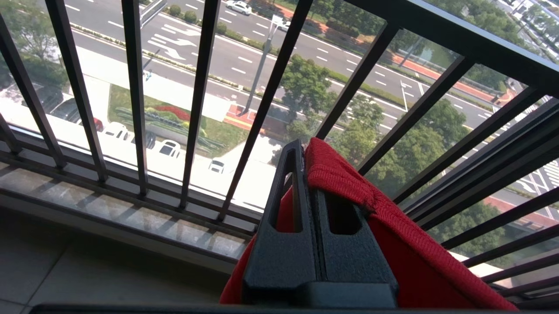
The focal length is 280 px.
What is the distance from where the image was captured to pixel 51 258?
103.6 centimetres

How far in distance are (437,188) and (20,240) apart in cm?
141.4

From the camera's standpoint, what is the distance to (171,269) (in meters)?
1.138

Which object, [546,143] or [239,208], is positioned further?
[239,208]

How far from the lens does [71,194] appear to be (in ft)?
3.011

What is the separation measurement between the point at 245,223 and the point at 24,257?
2.637 ft

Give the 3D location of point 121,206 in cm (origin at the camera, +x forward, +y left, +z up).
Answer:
(94.5, 52.3, -15.0)

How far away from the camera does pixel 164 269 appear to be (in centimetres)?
112.9

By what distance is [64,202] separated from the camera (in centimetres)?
90.2

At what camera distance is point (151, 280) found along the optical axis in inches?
43.10

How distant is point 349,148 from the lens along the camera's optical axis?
0.658m

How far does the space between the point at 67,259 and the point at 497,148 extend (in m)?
1.388

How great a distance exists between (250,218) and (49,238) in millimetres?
773

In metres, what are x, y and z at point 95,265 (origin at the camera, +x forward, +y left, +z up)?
(1.063, 0.686, -0.393)

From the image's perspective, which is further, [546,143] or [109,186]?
[109,186]

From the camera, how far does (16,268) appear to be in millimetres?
991
